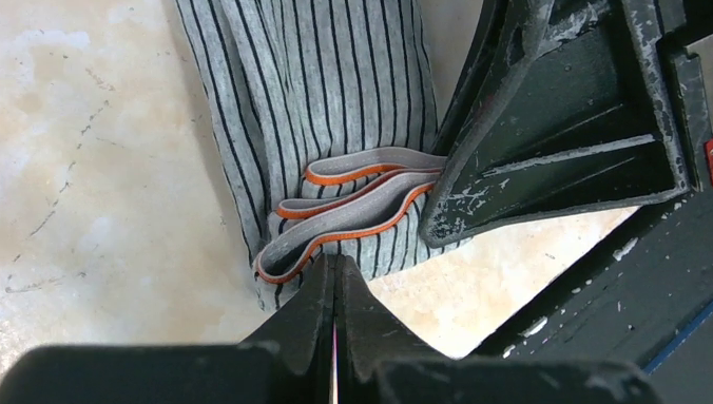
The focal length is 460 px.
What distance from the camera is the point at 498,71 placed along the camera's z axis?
12.3 cm

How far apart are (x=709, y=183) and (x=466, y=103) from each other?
69 millimetres

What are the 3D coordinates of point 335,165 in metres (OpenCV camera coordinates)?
(-0.008, -0.013, 0.164)

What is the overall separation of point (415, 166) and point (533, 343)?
109mm

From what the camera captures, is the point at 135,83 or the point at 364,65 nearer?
the point at 135,83

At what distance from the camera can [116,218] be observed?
0.483ft

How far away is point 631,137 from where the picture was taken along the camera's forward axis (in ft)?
0.412

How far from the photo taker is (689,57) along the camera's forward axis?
0.099 metres

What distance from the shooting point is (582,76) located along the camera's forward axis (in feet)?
0.404

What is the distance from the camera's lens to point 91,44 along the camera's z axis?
142mm

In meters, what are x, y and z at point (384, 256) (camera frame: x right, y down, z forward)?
(0.010, 0.020, 0.165)

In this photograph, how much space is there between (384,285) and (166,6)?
0.423 ft

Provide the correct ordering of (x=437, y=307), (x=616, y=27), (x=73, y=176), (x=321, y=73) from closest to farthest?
1. (x=616, y=27)
2. (x=73, y=176)
3. (x=321, y=73)
4. (x=437, y=307)

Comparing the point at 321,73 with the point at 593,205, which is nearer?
the point at 593,205

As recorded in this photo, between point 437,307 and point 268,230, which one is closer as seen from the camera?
point 268,230

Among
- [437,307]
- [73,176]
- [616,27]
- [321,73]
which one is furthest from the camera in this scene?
[437,307]

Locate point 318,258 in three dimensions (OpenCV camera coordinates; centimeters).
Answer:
(-1.2, 1.8, 14.5)

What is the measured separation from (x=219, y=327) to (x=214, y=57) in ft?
0.312

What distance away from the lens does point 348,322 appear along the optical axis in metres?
0.093

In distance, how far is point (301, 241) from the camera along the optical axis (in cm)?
15.0

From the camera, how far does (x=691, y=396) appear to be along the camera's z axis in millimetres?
248

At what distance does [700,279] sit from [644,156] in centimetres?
16.3

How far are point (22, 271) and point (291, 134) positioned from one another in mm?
97
